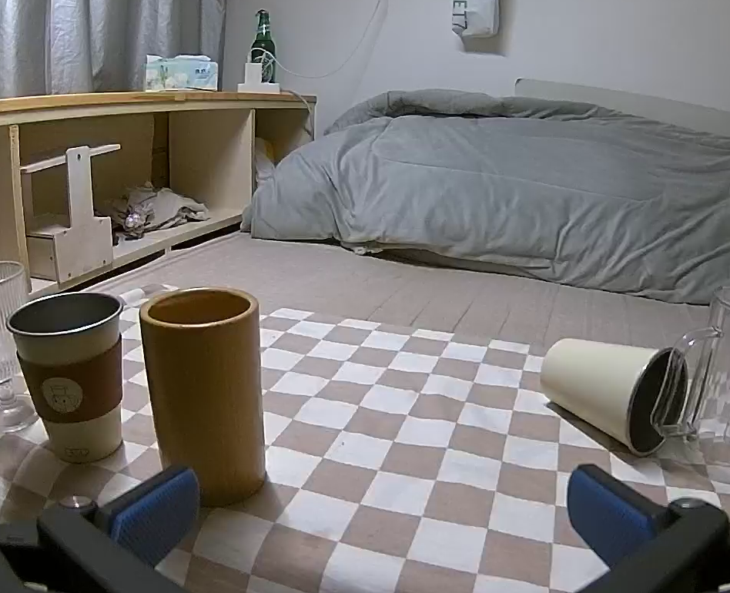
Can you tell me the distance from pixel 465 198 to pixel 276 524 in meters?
0.924

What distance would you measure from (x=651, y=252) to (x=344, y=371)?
2.603 ft

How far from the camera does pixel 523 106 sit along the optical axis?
134.4 cm

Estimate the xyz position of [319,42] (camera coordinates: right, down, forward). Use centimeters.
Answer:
(-13.5, -73.1, 154.0)

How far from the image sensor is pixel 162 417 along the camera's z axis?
0.322 metres

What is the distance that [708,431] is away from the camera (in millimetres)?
366

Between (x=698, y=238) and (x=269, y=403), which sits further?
(x=698, y=238)

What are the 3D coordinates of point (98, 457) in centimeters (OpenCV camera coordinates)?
(-19.1, 11.2, 36.7)

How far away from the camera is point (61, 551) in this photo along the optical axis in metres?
0.071

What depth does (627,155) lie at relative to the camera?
1.167 metres

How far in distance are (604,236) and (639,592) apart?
3.630 feet

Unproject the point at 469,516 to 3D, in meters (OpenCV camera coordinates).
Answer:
(0.063, 0.134, 0.330)

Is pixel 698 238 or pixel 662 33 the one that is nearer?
pixel 698 238

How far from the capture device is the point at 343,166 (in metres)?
1.220

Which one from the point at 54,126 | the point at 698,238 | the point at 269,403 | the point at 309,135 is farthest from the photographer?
the point at 309,135

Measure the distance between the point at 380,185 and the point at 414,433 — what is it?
0.836 m

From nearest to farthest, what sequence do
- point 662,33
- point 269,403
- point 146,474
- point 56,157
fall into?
1. point 146,474
2. point 269,403
3. point 56,157
4. point 662,33

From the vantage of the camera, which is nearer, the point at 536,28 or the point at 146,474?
the point at 146,474

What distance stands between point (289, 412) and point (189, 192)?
109.2 cm

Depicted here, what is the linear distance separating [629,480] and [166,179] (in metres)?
1.348

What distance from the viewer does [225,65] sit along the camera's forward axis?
1.647 metres

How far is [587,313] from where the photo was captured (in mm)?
926

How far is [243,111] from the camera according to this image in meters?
1.300
